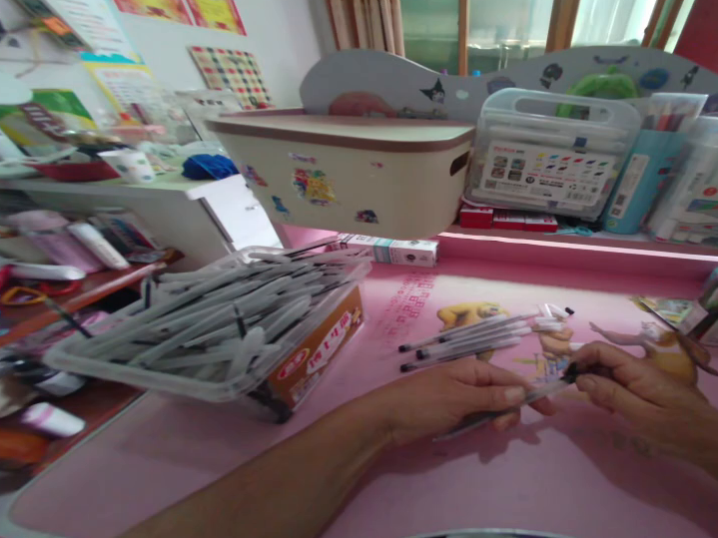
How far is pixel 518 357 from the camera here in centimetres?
32.8

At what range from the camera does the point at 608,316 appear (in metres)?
0.342

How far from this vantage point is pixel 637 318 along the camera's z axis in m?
0.326

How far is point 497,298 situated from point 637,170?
279 mm

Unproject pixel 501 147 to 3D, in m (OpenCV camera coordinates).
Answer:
(0.145, -0.174, 0.294)

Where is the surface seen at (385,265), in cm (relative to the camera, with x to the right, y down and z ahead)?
(4.7, -0.7, 55.6)

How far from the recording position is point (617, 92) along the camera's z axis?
24.0 centimetres

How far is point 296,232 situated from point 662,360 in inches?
20.47

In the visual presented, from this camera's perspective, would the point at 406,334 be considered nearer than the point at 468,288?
Yes

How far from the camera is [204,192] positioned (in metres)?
0.887

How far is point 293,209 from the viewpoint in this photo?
14.45 inches

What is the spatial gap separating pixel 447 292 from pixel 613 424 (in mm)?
280

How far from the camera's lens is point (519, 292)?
0.422 meters

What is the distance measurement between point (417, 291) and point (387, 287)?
5.2 cm

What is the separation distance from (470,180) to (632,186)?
0.180 m

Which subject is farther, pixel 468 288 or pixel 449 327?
pixel 468 288

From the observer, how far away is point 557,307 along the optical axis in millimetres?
373

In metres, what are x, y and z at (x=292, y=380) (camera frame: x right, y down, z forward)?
(-0.050, 0.126, 0.310)

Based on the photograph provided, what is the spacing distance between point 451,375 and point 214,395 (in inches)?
6.20

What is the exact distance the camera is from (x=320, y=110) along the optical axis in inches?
17.20
